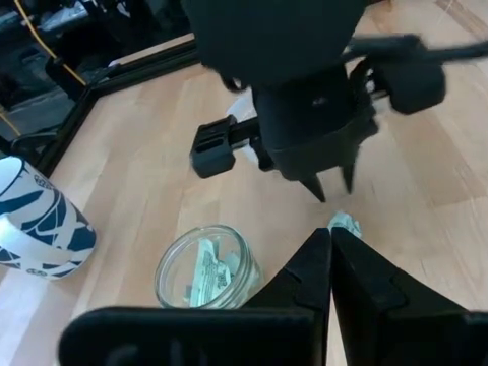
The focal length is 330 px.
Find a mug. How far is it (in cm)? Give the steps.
Position in the image: (28, 232)
Opposite edges: (8, 266), (43, 176)
Apparent size = √((43 − 8)² + (266 − 176)²) = 97 px
True size ≈ 8.5 cm
Depth = focal length × true size / apparent size = 330 × 8.5 / 97 = 28.9 cm
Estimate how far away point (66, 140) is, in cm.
52.5
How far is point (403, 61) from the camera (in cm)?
18.1
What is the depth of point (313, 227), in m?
0.282
